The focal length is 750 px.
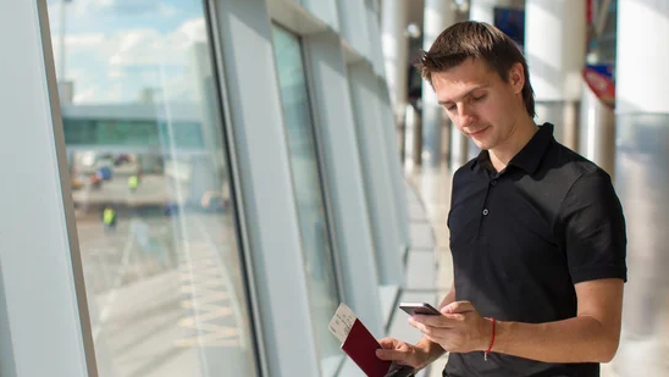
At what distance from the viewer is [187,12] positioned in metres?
3.88

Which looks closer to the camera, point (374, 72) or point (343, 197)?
point (343, 197)

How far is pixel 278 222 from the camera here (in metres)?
3.56

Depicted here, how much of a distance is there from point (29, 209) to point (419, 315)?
34.2 inches

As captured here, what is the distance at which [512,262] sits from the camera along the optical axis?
1.79m

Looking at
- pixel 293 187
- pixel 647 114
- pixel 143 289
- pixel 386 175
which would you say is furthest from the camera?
pixel 143 289

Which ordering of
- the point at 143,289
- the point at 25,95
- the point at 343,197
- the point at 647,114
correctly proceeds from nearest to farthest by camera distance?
the point at 25,95 → the point at 647,114 → the point at 343,197 → the point at 143,289

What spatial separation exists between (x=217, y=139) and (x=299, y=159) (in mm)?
2122

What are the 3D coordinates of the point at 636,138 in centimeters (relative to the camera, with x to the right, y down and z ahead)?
(204, -34, 508)

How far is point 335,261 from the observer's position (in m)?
6.20

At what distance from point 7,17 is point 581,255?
4.36 feet

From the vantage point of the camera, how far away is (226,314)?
374cm

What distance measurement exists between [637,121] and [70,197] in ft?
14.3

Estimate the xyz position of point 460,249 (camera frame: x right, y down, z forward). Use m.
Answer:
(0.33, 0.16, 1.94)

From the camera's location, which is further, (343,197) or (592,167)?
(343,197)

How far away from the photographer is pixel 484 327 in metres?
1.59

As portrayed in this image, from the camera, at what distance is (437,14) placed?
2471 centimetres

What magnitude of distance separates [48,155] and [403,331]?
4.64 meters

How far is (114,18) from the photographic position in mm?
7579

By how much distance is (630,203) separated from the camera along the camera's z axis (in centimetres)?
514

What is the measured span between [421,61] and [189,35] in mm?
2413

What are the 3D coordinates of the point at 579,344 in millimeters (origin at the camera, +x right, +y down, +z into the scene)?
(519, 331, 1599)

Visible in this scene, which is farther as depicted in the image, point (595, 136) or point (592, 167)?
point (595, 136)
